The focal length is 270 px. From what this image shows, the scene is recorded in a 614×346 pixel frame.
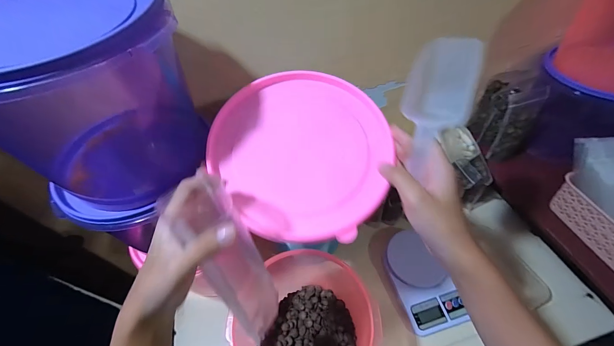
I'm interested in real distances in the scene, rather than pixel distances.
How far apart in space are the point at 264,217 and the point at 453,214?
0.172m

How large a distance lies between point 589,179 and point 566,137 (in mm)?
136

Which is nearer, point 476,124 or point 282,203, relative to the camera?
point 282,203

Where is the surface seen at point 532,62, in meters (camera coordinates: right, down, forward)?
(0.499, -0.245, 0.599)

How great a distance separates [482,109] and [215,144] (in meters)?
0.634

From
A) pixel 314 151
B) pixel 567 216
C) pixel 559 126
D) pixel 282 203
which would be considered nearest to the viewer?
pixel 282 203

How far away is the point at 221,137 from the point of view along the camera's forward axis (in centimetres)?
30.7

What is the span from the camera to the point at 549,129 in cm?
59.1

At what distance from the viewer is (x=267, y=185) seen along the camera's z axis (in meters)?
0.301

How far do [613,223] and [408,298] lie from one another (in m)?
0.354

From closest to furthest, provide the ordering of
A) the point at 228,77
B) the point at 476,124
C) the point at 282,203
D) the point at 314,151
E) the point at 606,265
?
the point at 282,203, the point at 314,151, the point at 228,77, the point at 606,265, the point at 476,124

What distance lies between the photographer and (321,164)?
317mm

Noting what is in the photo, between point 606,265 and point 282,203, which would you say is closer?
point 282,203

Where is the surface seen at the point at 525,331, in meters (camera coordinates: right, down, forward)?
(0.165, 0.119, 0.205)

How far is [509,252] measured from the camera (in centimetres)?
58.7

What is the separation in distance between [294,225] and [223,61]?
277mm

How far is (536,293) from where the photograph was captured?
54.4 centimetres

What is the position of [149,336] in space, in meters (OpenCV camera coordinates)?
(-0.122, 0.127, 0.210)

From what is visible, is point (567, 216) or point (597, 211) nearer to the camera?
point (597, 211)

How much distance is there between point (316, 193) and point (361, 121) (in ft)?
0.336

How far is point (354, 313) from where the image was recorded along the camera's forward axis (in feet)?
1.682

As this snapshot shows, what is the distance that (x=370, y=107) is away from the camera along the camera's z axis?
321 millimetres

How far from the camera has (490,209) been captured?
0.666 m
